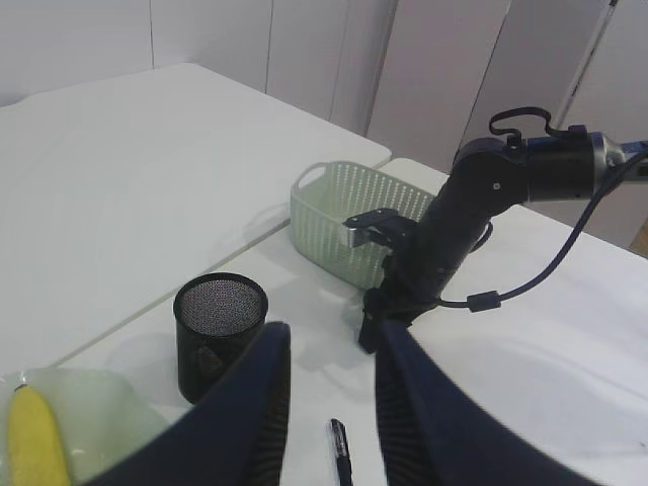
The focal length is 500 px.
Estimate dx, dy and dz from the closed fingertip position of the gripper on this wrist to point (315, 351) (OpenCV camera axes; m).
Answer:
(-0.012, 0.108, 0.433)

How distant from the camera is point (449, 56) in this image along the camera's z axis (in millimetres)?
2013

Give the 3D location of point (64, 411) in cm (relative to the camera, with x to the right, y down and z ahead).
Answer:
(-21.8, 15.5, 42.2)

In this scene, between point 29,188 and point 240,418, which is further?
point 29,188

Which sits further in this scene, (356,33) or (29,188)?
(356,33)

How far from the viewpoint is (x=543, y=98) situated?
190.4cm

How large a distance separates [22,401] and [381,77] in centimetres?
201.8

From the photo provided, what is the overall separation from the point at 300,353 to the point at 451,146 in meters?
1.81

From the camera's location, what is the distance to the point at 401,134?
2.28 metres

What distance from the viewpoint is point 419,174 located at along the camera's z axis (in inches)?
37.46

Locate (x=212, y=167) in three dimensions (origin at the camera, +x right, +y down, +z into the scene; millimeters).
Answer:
(-192, -101, 853)

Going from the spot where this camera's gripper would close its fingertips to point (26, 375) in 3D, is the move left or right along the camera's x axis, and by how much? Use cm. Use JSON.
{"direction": "left", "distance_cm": 25.4}

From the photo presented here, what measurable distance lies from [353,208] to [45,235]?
1.384 feet

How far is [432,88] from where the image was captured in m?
2.11

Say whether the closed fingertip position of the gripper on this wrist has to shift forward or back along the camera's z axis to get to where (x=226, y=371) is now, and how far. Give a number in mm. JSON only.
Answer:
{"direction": "forward", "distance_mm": 326}

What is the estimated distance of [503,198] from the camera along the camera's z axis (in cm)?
44.3

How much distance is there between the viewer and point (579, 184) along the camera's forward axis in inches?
16.64

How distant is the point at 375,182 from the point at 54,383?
1.566 ft

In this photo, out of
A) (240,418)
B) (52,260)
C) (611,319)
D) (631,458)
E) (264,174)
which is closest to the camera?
(240,418)

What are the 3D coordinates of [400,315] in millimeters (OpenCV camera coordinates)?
(83, 97, 541)

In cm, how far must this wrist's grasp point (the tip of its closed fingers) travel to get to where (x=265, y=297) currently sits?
35.1

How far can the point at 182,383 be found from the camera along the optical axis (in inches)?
18.81

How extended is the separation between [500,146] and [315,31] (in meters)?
1.36

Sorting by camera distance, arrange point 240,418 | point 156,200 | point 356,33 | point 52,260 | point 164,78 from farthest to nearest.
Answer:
point 356,33
point 164,78
point 156,200
point 52,260
point 240,418

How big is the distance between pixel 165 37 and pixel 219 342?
961 mm

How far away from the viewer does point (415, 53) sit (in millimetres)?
2071

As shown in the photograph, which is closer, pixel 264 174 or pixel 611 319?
pixel 611 319
